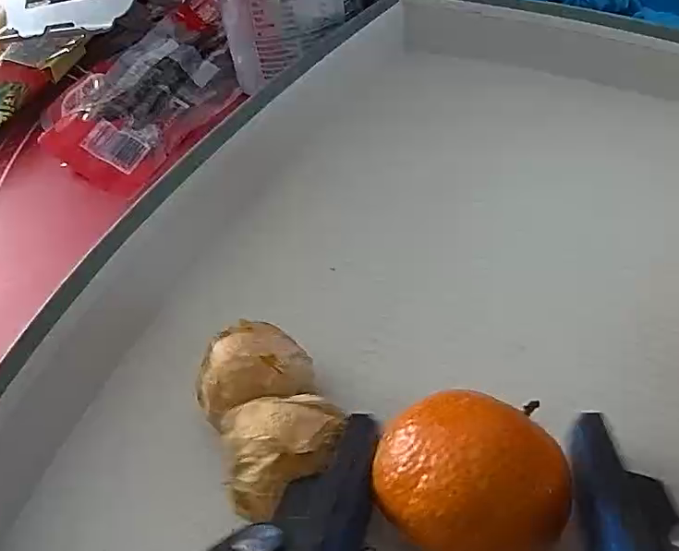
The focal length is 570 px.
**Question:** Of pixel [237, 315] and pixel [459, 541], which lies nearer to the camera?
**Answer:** pixel [459, 541]

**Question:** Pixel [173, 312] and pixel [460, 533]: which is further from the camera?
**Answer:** pixel [173, 312]

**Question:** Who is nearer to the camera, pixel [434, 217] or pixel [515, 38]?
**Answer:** pixel [434, 217]

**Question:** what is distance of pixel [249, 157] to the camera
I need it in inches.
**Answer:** ~7.7 in

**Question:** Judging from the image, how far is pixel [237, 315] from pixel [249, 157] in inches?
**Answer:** ~2.3 in

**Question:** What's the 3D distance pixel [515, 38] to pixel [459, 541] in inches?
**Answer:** ~8.6 in

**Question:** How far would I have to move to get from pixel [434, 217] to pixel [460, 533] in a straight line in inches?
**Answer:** ~4.5 in

